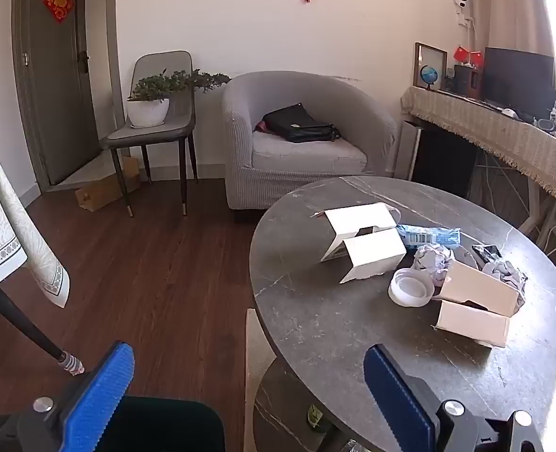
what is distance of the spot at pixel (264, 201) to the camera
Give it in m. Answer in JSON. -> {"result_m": 1.21}
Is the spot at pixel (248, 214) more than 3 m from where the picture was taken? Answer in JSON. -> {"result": false}
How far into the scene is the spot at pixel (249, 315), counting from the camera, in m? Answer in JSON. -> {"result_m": 0.87}
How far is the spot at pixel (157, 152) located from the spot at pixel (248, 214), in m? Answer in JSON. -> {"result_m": 0.77}
